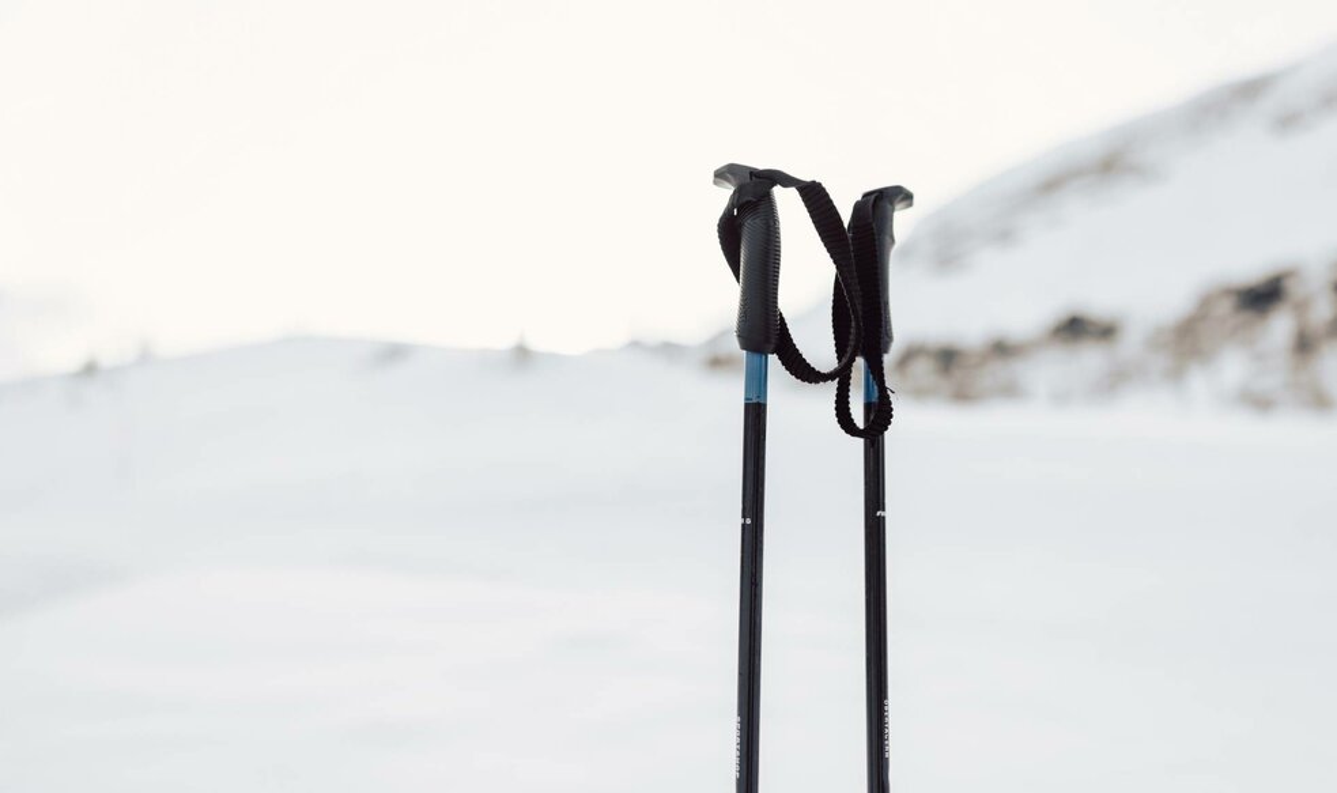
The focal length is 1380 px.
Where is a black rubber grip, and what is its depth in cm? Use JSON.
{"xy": [886, 245], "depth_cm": 105.7}
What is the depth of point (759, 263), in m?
1.01
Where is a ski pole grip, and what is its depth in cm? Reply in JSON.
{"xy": [755, 256], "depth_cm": 100.7}
